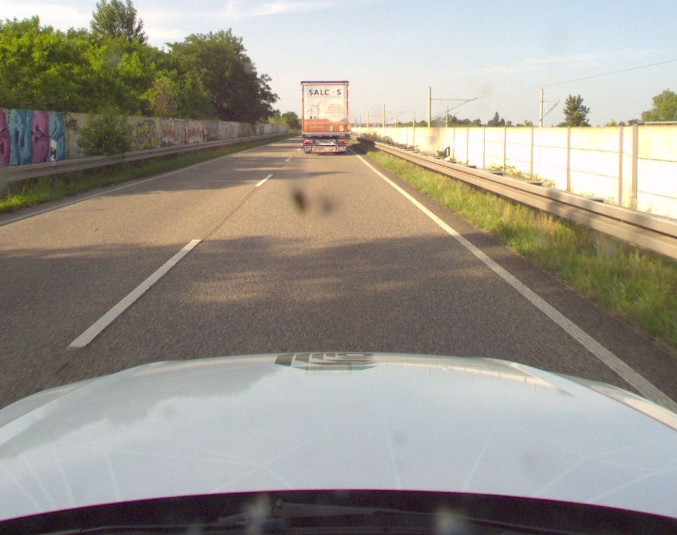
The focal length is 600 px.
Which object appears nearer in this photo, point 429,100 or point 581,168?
point 581,168

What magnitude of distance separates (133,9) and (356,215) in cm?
6000

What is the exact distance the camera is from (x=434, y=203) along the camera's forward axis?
470 inches

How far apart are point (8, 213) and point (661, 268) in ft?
34.2

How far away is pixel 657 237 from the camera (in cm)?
546

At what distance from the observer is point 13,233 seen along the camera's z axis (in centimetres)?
882

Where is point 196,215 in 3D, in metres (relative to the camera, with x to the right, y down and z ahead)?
(-2.56, -0.92, 10.68)

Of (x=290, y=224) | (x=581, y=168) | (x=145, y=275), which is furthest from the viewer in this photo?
(x=581, y=168)

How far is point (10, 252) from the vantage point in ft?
25.0

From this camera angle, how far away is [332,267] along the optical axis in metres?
6.64

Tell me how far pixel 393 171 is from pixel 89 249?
42.7ft

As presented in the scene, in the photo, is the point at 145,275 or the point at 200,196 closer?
the point at 145,275

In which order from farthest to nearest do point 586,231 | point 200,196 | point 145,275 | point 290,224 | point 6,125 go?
point 6,125 → point 200,196 → point 290,224 → point 586,231 → point 145,275

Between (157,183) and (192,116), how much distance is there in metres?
24.5

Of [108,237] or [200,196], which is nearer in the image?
[108,237]

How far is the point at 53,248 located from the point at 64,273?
1.53 metres

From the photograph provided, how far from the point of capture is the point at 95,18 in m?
59.0

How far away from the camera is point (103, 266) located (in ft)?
22.3

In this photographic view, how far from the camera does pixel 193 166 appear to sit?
78.5 feet

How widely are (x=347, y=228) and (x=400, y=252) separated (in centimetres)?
186

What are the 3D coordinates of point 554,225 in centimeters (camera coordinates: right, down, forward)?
(314, -63, 897)

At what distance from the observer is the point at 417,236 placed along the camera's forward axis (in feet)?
28.1

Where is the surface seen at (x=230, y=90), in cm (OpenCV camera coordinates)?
(-1082, -1712, 5702)
